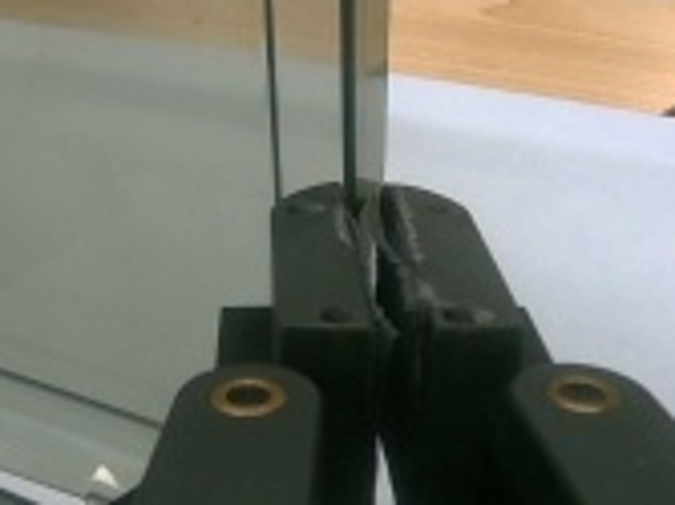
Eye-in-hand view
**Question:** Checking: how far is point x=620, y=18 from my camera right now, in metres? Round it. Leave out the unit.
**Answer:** 0.34

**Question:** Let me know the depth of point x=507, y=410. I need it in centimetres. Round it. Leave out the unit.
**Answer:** 8

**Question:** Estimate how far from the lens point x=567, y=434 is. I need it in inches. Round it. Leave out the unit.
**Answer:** 3

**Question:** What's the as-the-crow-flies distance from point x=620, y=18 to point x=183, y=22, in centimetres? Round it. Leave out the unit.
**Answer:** 27

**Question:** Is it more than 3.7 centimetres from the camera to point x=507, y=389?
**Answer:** Yes

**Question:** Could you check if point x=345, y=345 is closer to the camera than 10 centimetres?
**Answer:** Yes

